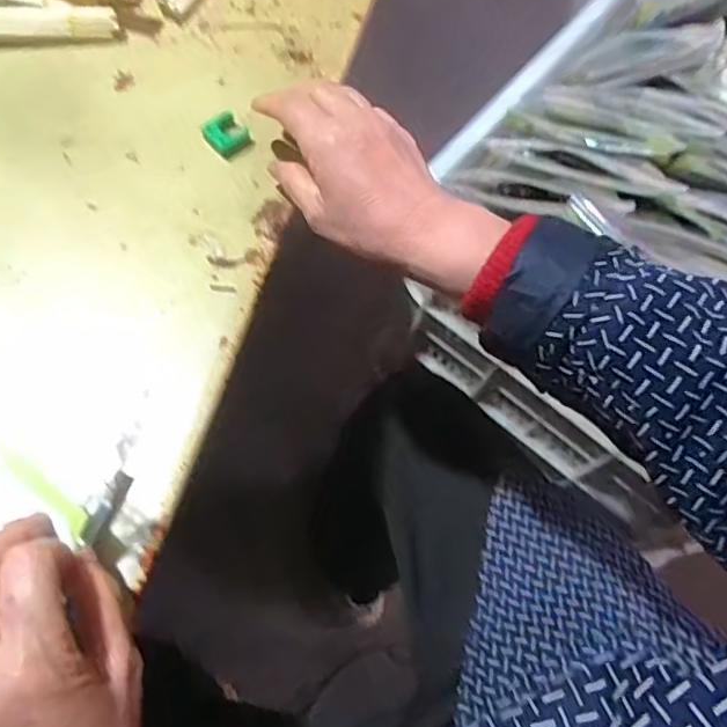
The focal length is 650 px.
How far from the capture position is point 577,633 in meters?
0.485

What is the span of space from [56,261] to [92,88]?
14.6 cm

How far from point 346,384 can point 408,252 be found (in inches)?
21.57

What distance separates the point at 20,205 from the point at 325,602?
68.7 centimetres

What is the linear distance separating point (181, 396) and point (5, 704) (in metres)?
0.169

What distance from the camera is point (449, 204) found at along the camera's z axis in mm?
359

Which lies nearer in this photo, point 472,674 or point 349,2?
point 472,674

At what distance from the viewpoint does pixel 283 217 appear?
1.363ft

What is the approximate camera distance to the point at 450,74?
1682 millimetres

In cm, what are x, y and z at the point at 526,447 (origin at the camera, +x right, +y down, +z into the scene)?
(16.5, 8.7, 69.4)

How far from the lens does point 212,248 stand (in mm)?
400

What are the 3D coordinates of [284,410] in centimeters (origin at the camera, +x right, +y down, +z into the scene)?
(-11.3, 6.5, 89.4)

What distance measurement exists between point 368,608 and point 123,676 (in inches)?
26.74

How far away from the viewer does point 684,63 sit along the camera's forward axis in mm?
668

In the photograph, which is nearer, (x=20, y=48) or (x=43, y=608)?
(x=43, y=608)

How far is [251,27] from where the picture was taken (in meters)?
0.483

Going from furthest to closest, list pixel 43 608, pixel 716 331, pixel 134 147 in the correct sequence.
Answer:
pixel 134 147 → pixel 716 331 → pixel 43 608

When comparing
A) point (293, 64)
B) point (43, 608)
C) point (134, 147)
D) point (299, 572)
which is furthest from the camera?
point (299, 572)

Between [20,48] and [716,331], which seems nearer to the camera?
[716,331]

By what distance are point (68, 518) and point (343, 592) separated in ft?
2.180

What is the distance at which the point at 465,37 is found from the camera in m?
1.667

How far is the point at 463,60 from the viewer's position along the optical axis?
167.9 centimetres

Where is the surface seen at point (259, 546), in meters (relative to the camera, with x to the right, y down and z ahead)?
(-0.146, 0.254, 0.894)
